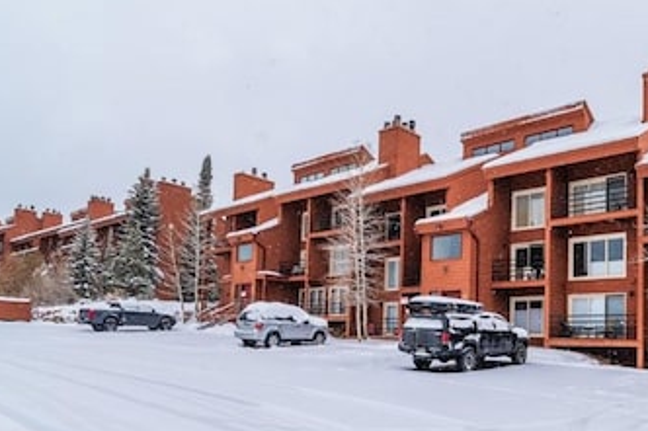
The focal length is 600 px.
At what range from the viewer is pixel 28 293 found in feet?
172

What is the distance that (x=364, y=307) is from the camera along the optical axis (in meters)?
29.3

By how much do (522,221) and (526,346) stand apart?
8.65 meters

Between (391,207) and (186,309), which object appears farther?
(186,309)

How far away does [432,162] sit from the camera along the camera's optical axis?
3613 centimetres

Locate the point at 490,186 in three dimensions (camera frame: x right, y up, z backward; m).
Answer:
(7.49, 1.32, -26.17)

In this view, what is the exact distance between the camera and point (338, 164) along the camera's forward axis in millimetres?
38939

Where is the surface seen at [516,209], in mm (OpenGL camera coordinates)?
(8797, 288, -26451)

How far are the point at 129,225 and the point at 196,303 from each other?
377 inches

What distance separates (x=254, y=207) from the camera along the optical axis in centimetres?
4090

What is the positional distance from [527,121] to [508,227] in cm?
605

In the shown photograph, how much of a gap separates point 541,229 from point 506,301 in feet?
11.6

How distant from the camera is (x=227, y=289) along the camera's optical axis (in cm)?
4224

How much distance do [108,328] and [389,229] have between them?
611 inches

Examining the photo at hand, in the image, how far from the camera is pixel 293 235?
3797 centimetres

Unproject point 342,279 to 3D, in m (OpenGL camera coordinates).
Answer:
(1.07, -3.55, -32.63)

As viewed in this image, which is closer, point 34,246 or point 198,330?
point 198,330

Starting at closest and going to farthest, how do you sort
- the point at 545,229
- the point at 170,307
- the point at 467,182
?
1. the point at 545,229
2. the point at 467,182
3. the point at 170,307

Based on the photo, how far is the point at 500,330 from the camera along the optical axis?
17793 mm

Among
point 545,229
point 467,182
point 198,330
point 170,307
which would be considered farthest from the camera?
point 170,307

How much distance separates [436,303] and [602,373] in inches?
205

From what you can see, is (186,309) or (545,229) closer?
(545,229)

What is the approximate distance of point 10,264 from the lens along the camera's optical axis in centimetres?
5798
